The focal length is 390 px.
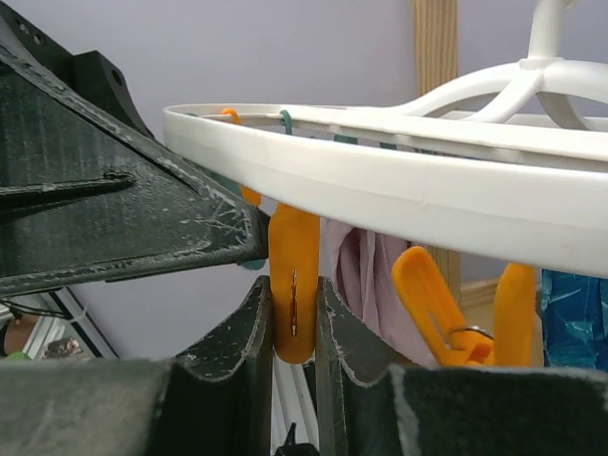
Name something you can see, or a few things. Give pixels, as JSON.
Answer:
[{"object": "mauve cloth", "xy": [362, 279]}]

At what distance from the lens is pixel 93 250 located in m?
0.097

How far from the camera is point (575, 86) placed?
21.4 cm

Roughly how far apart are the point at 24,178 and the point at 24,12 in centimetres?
44.3

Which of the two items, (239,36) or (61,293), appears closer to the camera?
(239,36)

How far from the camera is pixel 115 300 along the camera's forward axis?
1.960 feet

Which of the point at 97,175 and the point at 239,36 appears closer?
the point at 97,175

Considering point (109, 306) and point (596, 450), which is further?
point (109, 306)

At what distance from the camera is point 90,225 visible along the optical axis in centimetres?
9.8

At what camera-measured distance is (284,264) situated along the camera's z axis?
0.117 m

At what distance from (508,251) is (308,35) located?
45.8 centimetres

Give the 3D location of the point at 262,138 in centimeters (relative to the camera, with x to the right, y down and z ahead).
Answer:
(-1.1, -2.4, 10.4)

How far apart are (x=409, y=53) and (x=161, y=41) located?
297mm

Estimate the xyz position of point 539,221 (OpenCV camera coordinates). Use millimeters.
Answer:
(41, -1, 68)

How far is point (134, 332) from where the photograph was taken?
0.633 m

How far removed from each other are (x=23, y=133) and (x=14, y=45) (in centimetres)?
2.3

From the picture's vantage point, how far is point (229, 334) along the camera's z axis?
90mm

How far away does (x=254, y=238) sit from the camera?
100 millimetres
